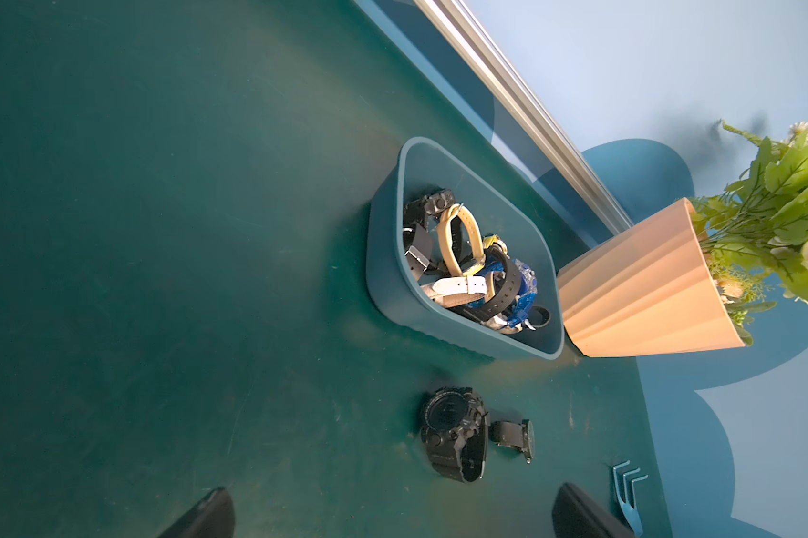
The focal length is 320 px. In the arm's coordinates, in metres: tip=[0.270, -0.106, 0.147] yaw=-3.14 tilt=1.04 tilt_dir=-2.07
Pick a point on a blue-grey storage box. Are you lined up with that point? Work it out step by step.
Blue-grey storage box: pixel (387, 276)
Going straight down, the gripper lands at: (254, 459)
Gap right in the image ≈ 0.068 m
Gap up in the image ≈ 0.120 m
Image right, in the arm's axes = (cos(yaw), sin(yaw)) = (cos(-3.14), sin(-3.14)) = (-1.000, -0.002)
Image up, in the arm's axes = (-sin(yaw), cos(yaw)) = (0.002, -1.000)
Move = gap right · image right + gap up · image up = 0.068 · (-1.000, -0.002) + 0.120 · (0.002, -1.000) = (-0.068, -0.120) m
Target = tip + move = (0.270, -0.106) + (-0.068, -0.120) = (0.202, -0.226) m
Length of the move = √((-0.068)² + (-0.120)²) = 0.138 m
Lined up (within 0.02 m)? 0.138 ≥ 0.02, so no
